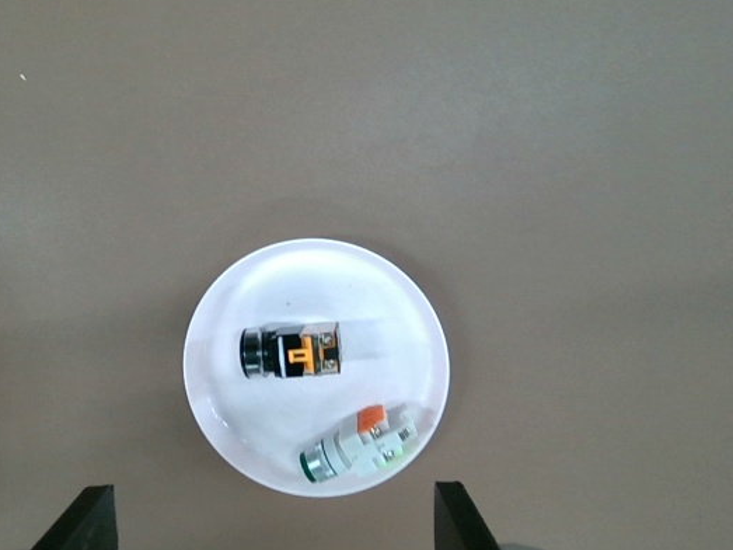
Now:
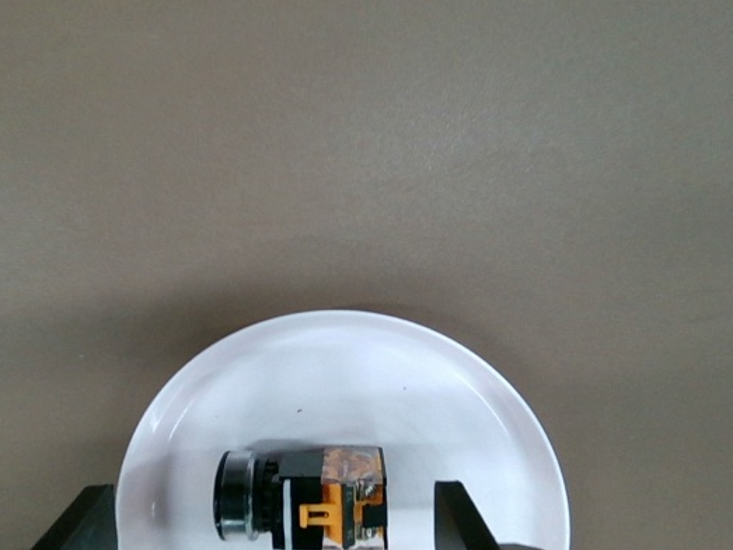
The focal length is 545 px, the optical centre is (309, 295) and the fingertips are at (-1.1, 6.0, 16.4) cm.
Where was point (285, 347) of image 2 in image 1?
[276, 265]
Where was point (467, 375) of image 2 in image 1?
[387, 275]
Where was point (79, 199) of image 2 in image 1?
[144, 184]
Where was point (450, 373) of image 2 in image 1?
[377, 275]
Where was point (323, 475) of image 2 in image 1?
[301, 333]
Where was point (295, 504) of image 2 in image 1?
[285, 350]
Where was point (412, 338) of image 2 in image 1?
[354, 255]
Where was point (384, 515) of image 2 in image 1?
[337, 354]
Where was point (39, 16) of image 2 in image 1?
[115, 75]
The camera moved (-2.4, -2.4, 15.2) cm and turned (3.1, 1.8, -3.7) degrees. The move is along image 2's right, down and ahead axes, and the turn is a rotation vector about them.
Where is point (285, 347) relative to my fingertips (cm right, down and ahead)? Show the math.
Same point in image 1: (276, 265)
Lens distortion: small
With the camera's turn undone = (276, 265) rotated by (-3.1, -1.8, 3.7) degrees = (260, 292)
Disparity in y = 292 − 347 = -55 px
Pixels from centre = 292 − 295 = -3 px
Depth = (focal length × move down − pixels from centre × move ahead) ÷ disparity = (545 × (-2.4) − (-3) × 15.2) ÷ (-55) = (-1308 − (-45.6)) ÷ (-55) = -1262.4 ÷ (-55) = 23.0 cm
Right of the camera = (x − centre x) × depth ÷ focal length = (285 − 309) × 23.0 ÷ 545 = -1.0 cm
Down from the camera = (y − centre y) × depth ÷ focal length = (347 − 295) × 23.0 ÷ 545 = 2.2 cm
Offset = (right, down, depth) − fingertips = (-1.0, 2.2, 23.0) − (-1.1, 6.0, 16.4) = (0.1, -3.8, 6.6) cm
If I closed now, would that point be between the fingertips? no
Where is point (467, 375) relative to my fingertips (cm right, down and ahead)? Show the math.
Same point in image 1: (387, 275)
Lens distortion: small
With the camera's turn undone = (387, 275) rotated by (-3.1, -1.8, 3.7) degrees = (370, 309)
Disparity in x = 370 − 467 = -97 px
Pixels from centre = 370 − 309 = 61 px
Depth = (focal length × move right − pixels from centre × move ahead) ÷ disparity = (545 × (-2.4) − 61 × 15.2) ÷ (-97) = (-1308 − 927.2) ÷ (-97) = -2235.2 ÷ (-97) = 23.0 cm
Right of the camera = (x − centre x) × depth ÷ focal length = (467 − 309) × 23.0 ÷ 545 = 6.7 cm
Down from the camera = (y − centre y) × depth ÷ focal length = (375 − 295) × 23.0 ÷ 545 = 3.4 cm
Offset = (right, down, depth) − fingertips = (6.7, 3.4, 23.0) − (-1.1, 6.0, 16.4) = (7.8, -2.6, 6.6) cm
If I closed now, would that point be between the fingertips? no
